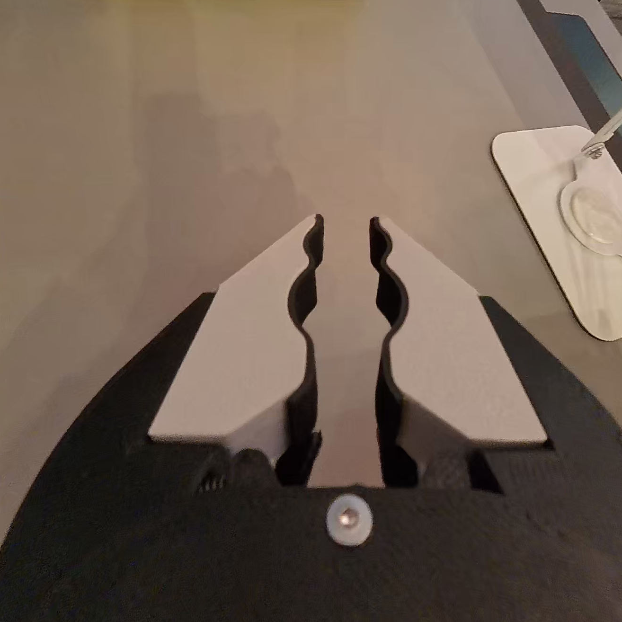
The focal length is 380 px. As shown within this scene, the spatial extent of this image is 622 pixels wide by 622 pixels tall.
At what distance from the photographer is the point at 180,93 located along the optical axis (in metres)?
0.297

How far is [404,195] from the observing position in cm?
31.9

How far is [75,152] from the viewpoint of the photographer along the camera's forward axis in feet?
0.880

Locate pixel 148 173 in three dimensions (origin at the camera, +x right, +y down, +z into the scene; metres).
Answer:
(-0.115, -0.101, 0.276)

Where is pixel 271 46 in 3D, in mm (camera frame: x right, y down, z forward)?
(-36, -249, 330)

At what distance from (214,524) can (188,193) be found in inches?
10.31

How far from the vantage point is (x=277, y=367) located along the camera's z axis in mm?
79

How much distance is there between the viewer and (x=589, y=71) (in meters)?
0.434

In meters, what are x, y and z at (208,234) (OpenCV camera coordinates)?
(-0.071, -0.057, 0.274)

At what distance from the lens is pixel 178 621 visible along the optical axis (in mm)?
48

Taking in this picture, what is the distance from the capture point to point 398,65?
1.179 ft

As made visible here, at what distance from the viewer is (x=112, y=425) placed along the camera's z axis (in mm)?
72

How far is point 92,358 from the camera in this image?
0.242 m
